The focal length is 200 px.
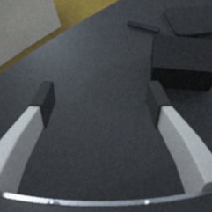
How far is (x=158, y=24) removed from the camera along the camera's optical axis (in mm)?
302

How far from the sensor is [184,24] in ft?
0.940

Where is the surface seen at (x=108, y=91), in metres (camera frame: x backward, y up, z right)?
(-0.252, 0.018, 0.003)

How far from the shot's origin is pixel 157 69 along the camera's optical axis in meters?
0.216

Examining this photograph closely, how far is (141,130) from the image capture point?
224 millimetres

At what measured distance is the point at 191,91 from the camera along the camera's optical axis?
9.46 inches

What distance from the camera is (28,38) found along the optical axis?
57.91 inches

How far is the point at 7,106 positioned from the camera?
25.4 centimetres

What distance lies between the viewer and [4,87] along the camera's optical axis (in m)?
0.270

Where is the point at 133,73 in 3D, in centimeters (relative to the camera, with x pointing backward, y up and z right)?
(-26.1, 4.3, 3.6)

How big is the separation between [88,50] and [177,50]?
131 mm

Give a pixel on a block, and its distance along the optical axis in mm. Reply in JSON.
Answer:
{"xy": [183, 62], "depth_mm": 212}

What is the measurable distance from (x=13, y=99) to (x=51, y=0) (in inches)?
54.73
